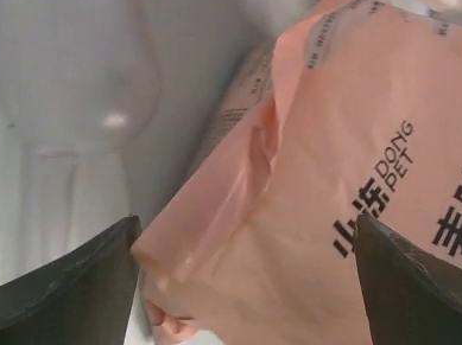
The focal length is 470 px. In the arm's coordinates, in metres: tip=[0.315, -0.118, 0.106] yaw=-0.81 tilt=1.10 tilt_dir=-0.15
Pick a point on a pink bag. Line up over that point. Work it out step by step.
Pink bag: at (409, 128)
Going straight down, the gripper lands at: (220, 205)
Gap right in the picture ~ 0.093 m
Gap up in the picture ~ 0.011 m
Picture right, in the arm's axes = (cos(yaw), sin(yaw)) = (cos(-0.81), sin(-0.81)) = (0.689, -0.724)
Picture up, in the arm's axes = (-sin(yaw), cos(yaw)) = (0.724, 0.689)
Move = gap right * picture right + gap up * picture up = 0.093 * (0.689, -0.724) + 0.011 * (0.724, 0.689) = (0.072, -0.060) m
Target = tip + move = (0.315, -0.118) + (0.072, -0.060) = (0.387, -0.178) m
Length of the move = sqrt(0.072**2 + (-0.060)**2) = 0.094 m
Lined up to begin with (within 0.02 m)? 0.094 >= 0.02, so no
